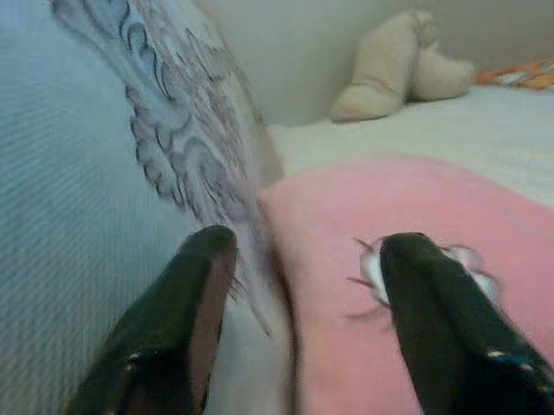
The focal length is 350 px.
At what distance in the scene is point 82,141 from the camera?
8.1 centimetres

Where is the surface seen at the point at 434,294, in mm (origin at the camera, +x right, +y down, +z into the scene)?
(30, 17, 69)

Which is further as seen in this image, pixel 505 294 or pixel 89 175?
pixel 505 294

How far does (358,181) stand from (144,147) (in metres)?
0.223

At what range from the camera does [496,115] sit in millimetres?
875

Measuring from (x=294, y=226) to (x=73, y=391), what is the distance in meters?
0.220

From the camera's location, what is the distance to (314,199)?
0.297 metres

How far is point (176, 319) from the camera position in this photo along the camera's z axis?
0.066 metres

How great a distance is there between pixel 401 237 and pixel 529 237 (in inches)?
6.12

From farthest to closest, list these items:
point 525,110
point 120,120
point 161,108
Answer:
1. point 525,110
2. point 161,108
3. point 120,120

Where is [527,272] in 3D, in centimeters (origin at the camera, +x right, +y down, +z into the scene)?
(13.1, 3.4, 18.6)

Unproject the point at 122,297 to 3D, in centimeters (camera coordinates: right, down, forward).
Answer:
(-3.2, 1.9, 7.3)

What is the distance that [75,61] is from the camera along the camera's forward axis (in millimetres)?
89

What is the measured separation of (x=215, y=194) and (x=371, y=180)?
17.0 cm

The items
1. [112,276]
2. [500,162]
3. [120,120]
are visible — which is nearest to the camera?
[112,276]

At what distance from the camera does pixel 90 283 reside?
0.228ft

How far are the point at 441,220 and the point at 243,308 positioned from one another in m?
0.154

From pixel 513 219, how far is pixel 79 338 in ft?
0.794

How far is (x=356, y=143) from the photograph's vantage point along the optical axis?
87.0cm

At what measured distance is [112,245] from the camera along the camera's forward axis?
7.6 cm

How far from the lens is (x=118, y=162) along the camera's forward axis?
8.9 cm

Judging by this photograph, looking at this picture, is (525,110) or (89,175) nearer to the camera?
(89,175)

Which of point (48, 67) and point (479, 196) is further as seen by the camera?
point (479, 196)
